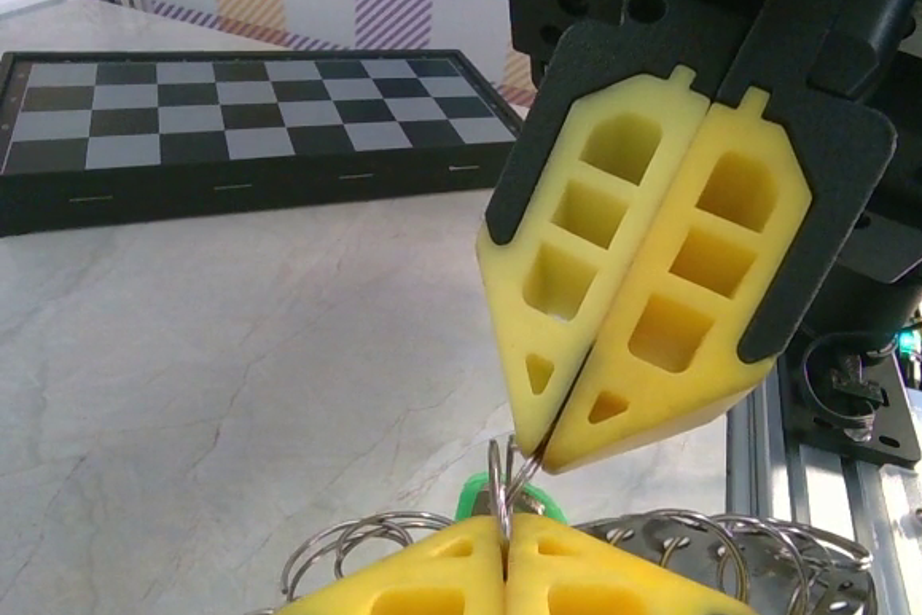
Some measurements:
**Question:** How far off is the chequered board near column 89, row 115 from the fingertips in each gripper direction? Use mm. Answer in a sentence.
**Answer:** It's 270 millimetres left, 12 millimetres up and 357 millimetres forward.

